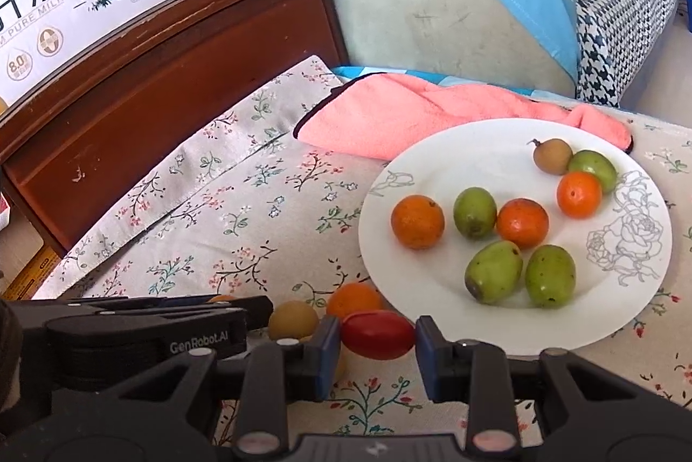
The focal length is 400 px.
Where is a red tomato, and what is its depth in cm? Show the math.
Position in the image: (370, 333)
Opposite edges: (378, 310), (378, 359)
Size in the image = 359 − 310 = 49 px
Actual size ≈ 1.7 cm
Depth = focal length × actual size ÷ size in the image = 400 × 1.7 ÷ 49 = 13.9 cm
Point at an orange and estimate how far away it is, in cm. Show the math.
Position in the image: (415, 219)
Opposite edges: (417, 195), (417, 249)
Size in the image = 249 − 195 = 54 px
Actual size ≈ 3.2 cm
Depth = focal length × actual size ÷ size in the image = 400 × 3.2 ÷ 54 = 23.7 cm
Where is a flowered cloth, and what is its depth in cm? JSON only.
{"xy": [247, 209], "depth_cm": 32.9}
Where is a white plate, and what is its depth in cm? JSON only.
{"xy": [622, 248], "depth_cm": 20.8}
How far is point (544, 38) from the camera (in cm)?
34.0
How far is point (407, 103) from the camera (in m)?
0.345
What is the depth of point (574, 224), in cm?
23.4
